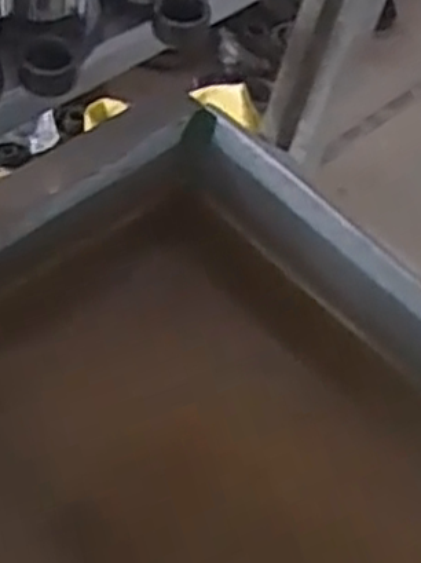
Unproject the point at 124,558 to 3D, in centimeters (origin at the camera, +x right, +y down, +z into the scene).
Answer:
(-7.1, 22.1, 77.7)

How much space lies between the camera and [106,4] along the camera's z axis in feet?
2.886

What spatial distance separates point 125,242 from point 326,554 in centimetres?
32.8

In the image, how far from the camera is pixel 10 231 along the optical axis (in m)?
0.762

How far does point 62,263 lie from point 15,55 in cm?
20.5

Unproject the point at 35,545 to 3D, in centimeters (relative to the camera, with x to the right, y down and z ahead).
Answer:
(-14.1, 20.9, 76.2)

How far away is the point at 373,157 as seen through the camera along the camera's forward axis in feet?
5.702

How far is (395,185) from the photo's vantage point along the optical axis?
5.819 feet

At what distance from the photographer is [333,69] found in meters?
1.370

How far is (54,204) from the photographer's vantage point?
782 millimetres

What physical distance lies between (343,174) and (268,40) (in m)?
0.434

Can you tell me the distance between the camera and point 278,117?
4.811 ft

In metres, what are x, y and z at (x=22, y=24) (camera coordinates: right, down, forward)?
(-0.175, -0.240, 0.844)

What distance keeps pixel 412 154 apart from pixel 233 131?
1.005m

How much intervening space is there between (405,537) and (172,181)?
0.374m

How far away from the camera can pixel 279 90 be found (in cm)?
143.4

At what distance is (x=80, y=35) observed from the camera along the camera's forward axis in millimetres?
830
